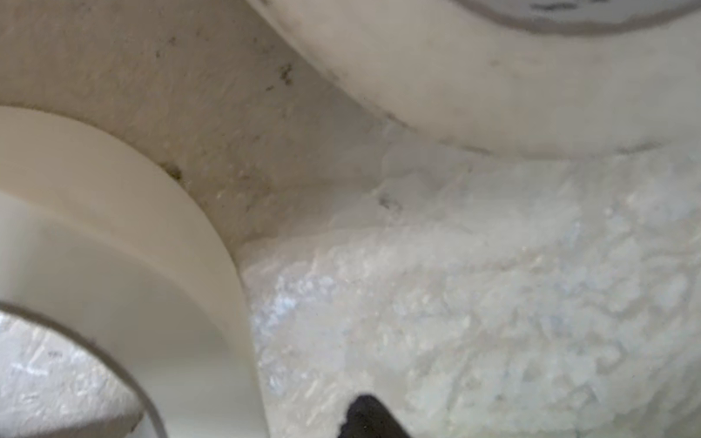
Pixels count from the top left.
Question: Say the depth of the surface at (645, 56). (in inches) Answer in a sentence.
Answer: Looking through the camera, the surface at (645, 56) is about 4.0in away.

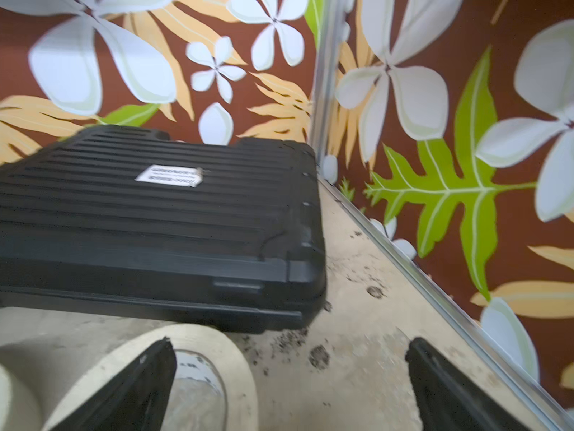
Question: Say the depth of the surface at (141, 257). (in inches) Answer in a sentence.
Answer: Looking through the camera, the surface at (141, 257) is about 7.1in away.

